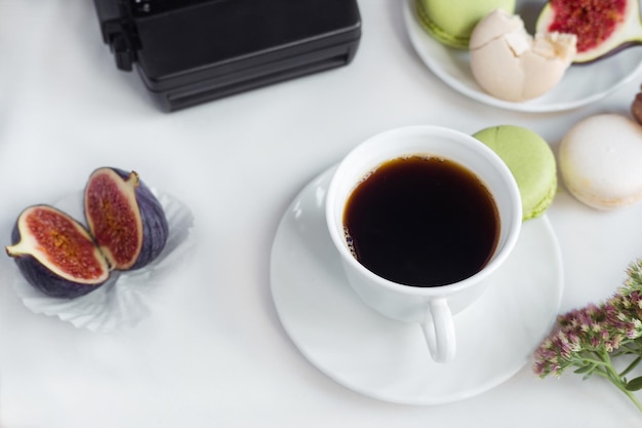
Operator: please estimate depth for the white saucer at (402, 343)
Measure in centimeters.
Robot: Roughly 62.3 centimeters.
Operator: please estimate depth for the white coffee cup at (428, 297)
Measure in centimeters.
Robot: Roughly 56.6 centimeters.
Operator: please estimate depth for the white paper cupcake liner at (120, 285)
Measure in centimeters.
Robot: Roughly 64.8 centimeters.
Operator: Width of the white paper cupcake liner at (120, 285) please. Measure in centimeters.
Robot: Around 9.2 centimeters, I'd say.
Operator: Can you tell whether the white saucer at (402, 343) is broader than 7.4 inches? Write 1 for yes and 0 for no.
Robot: 0
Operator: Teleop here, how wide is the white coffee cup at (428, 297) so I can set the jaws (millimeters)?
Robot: Something like 90 millimeters.
